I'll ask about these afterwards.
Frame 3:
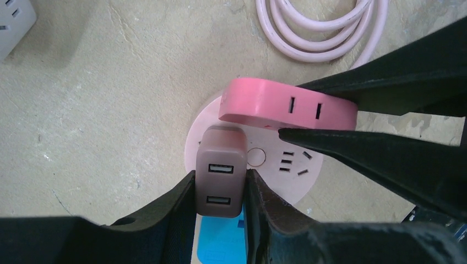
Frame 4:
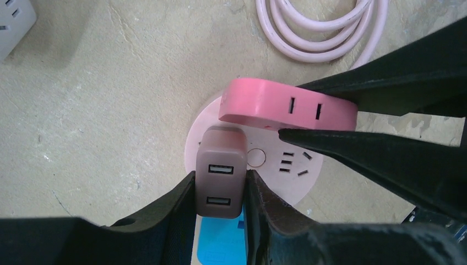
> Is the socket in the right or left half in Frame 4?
left
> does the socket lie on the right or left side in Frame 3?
left
